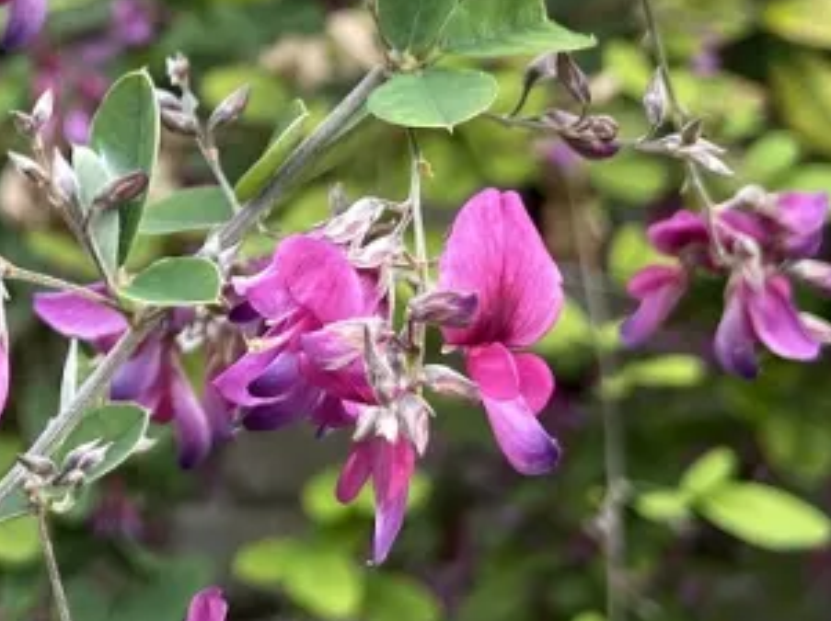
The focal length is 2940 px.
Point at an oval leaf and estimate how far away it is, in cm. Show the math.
Location: (128, 147)
Edges: (122, 258), (131, 73)
Apparent size = √((131 − 122)² + (258 − 73)²) = 185 px
Actual size ≈ 1.1 cm
Depth = focal length × actual size / apparent size = 2940 × 1.1 / 185 = 17.5 cm
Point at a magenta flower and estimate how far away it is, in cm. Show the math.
Location: (506, 321)
Edges: (487, 189), (528, 473)
Apparent size = √((528 − 487)² + (473 − 189)²) = 287 px
Actual size ≈ 1.6 cm
Depth = focal length × actual size / apparent size = 2940 × 1.6 / 287 = 16.4 cm
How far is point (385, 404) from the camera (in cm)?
16.2
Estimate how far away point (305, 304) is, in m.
0.165
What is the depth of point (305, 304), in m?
0.165
